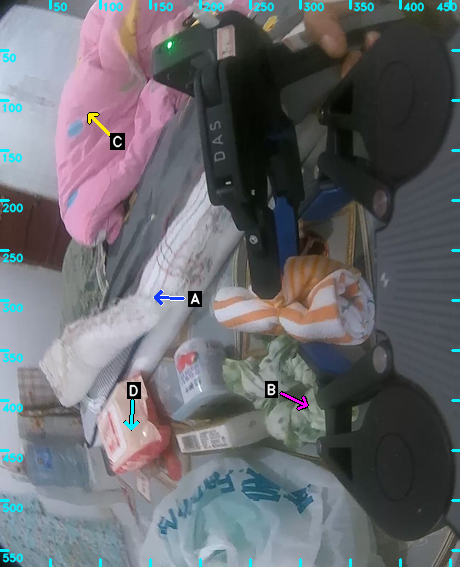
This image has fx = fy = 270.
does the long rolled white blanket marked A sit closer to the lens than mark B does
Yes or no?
no
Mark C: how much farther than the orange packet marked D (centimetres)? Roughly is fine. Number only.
17
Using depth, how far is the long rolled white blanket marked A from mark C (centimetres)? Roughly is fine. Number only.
52
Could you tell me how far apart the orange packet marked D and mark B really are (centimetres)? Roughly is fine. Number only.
27
